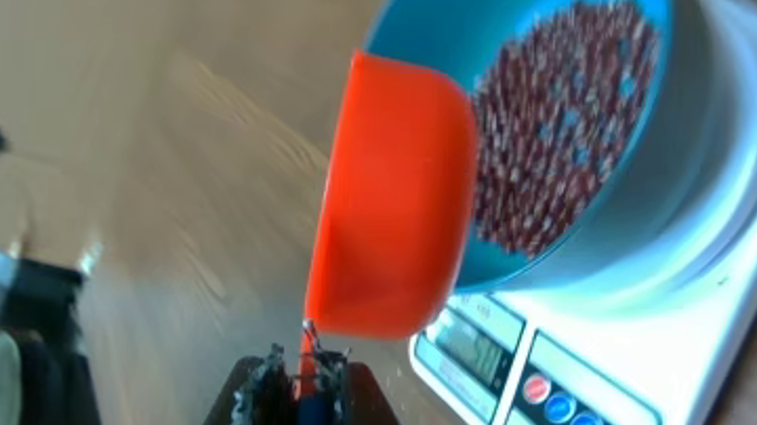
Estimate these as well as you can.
How long is the orange scoop at (406,137) from one end to the other? In centimeters, please. Reply in plain English.
That's around 5.7 centimetres.
Estimate how far from the lens the white scale at (579,369) is. In centimeters, please. Reply in plain English.
Around 27.9 centimetres.
